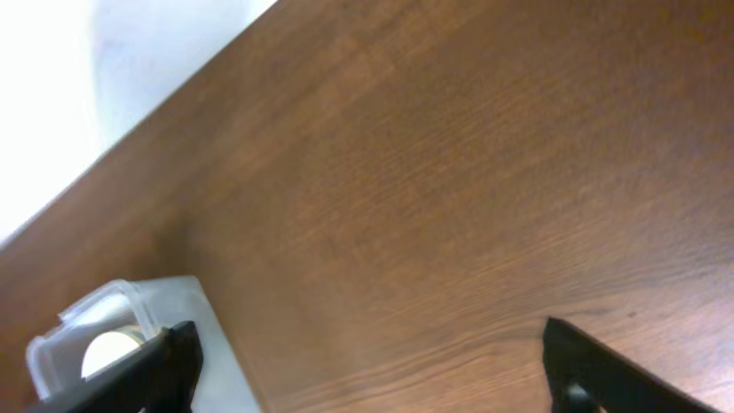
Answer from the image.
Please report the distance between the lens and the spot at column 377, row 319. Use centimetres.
36.7 centimetres
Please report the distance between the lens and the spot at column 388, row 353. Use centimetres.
36.3 centimetres
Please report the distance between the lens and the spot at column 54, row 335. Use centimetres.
41.2 centimetres
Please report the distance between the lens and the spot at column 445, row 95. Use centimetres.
34.2 centimetres
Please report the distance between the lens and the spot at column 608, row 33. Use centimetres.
29.6 centimetres
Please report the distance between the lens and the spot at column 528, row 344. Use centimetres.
31.8 centimetres
